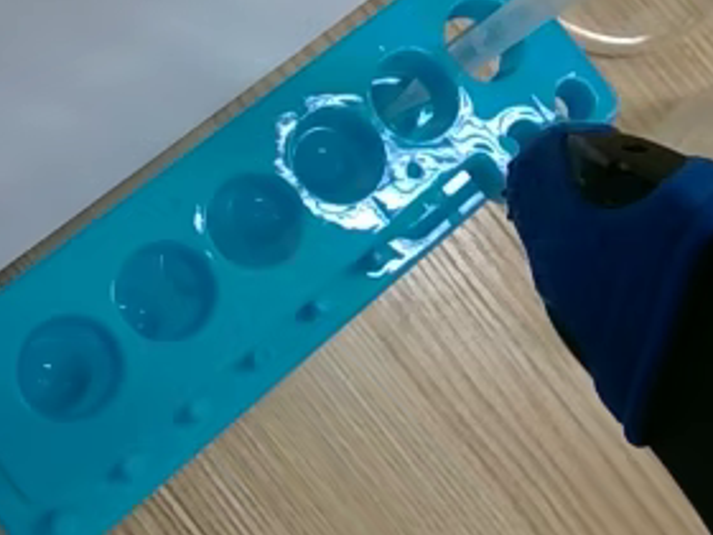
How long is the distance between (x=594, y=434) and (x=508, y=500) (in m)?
0.033

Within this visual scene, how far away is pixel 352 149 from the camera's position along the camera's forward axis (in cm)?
20.9

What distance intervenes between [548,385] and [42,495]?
0.153 meters

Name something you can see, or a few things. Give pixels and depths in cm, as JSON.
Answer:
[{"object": "blue well rack", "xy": [204, 291], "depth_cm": 20.0}]

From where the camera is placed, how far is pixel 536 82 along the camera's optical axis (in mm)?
223

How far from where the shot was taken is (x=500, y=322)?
0.293 m

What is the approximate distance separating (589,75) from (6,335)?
0.137m

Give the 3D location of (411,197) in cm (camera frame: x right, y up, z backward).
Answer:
(1.1, 1.5, -21.2)

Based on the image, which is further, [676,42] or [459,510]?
[676,42]

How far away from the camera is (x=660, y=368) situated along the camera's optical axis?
0.104 meters

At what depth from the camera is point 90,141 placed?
0.857 feet

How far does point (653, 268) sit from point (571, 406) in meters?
0.203

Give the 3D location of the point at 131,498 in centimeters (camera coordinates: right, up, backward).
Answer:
(-5.0, -5.1, -22.5)

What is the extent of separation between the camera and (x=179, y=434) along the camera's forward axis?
219 mm

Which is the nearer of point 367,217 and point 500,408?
point 367,217

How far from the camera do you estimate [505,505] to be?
28.6 cm

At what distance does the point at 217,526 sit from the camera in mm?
260

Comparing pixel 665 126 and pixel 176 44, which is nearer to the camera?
pixel 176 44
